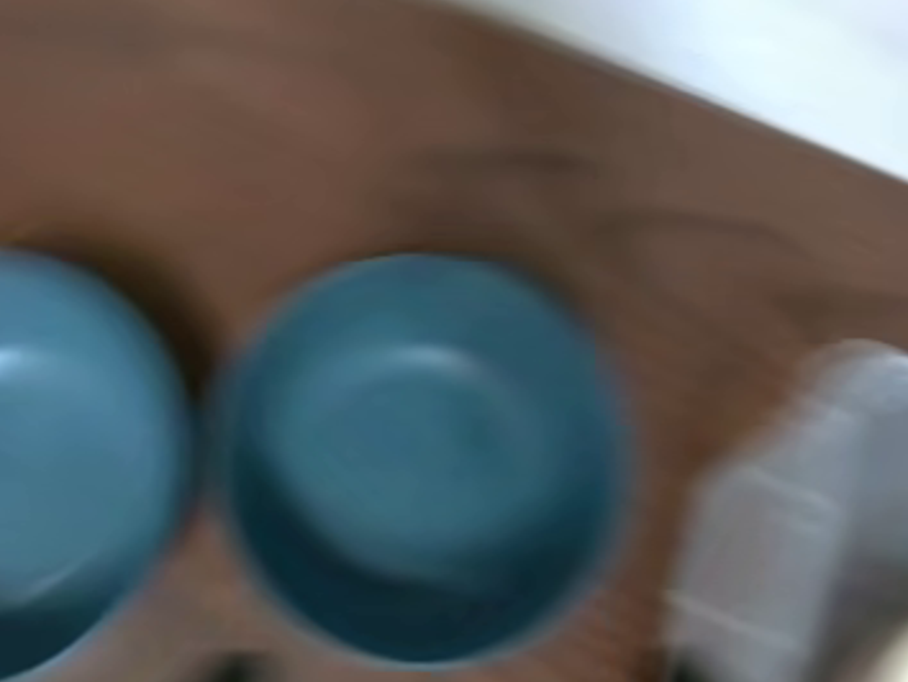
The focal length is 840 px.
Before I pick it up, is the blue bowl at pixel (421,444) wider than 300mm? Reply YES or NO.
NO
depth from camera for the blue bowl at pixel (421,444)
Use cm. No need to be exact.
40cm
